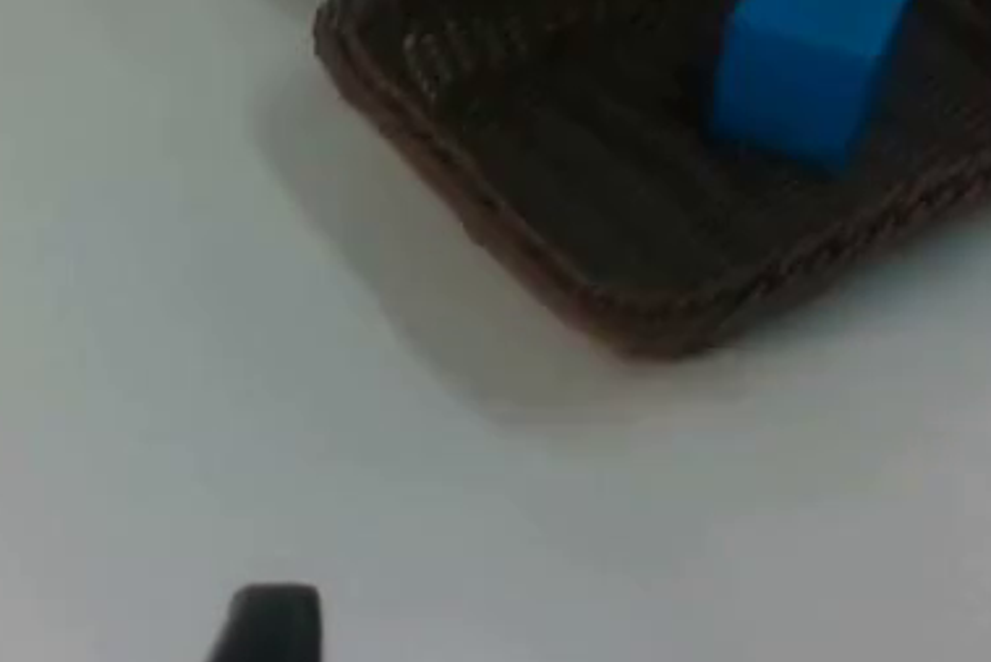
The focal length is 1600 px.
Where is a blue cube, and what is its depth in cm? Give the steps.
Pixel: (809, 32)
Edges: (729, 30), (879, 75)
Size in pixels = sqrt((879 - 729)^2 + (75 - 30)^2) = 157 px
Real size: about 5.0 cm
Distance = focal length * real size / size in pixels = 1600 * 5.0 / 157 = 51.0 cm
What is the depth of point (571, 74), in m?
0.60
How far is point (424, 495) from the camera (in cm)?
49.1
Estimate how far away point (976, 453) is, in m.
0.49
